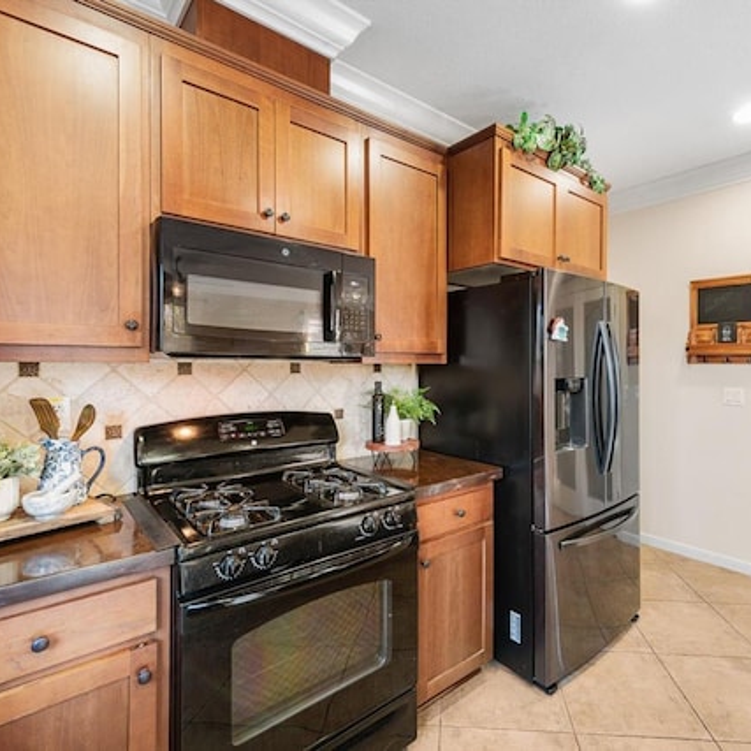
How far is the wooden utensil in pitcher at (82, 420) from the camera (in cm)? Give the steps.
Endpoints: (92, 405), (75, 441)
Actual size ≈ 12.6 cm
Apparent size = sqrt((92 - 75)^2 + (441 - 405)^2) = 40 px
Focal length ≈ 480 px
Depth = focal length * actual size / apparent size = 480 * 12.6 / 40 = 151.2 cm
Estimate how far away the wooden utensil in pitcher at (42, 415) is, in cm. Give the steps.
Endpoints: (38, 397), (55, 439)
Actual size ≈ 13.5 cm
Apparent size = sqrt((55 - 38)^2 + (439 - 397)^2) = 45 px
Depth = focal length * actual size / apparent size = 480 * 13.5 / 45 = 144.0 cm
